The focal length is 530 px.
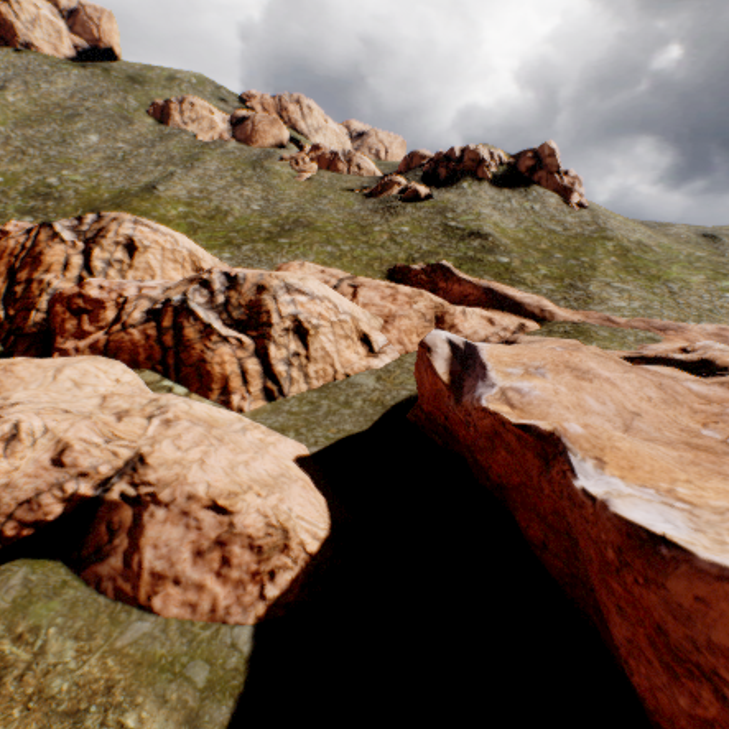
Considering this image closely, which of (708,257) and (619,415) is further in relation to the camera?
(708,257)

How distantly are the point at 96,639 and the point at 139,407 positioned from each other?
9.17 m

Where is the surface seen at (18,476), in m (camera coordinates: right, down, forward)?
(-11.55, 3.71, 19.24)

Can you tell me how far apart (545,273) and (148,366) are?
35.4m

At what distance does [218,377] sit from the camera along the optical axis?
28984 mm

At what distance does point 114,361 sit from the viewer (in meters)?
28.5

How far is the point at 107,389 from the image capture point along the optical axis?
26.3 meters

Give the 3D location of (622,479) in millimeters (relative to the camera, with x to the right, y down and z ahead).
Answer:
(5925, 2607, 11639)

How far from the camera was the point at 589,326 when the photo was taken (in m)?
36.3

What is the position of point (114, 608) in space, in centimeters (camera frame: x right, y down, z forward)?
(-770, 755, 1771)

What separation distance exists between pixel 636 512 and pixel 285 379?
881 inches

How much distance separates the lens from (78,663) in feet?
52.6

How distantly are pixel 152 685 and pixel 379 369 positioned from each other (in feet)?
67.9

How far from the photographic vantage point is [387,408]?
28420 mm

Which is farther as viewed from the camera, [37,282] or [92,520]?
[37,282]

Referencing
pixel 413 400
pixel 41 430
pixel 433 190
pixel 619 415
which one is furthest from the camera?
pixel 433 190

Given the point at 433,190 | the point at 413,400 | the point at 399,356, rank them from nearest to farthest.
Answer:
the point at 413,400
the point at 399,356
the point at 433,190

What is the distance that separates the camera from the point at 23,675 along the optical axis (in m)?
15.8

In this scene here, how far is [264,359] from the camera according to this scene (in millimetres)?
29707

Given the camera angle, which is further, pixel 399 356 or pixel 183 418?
pixel 399 356

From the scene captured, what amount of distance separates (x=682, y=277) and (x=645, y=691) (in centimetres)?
4775

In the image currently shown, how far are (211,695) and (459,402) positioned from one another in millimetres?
11728

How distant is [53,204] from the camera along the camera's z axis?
206ft
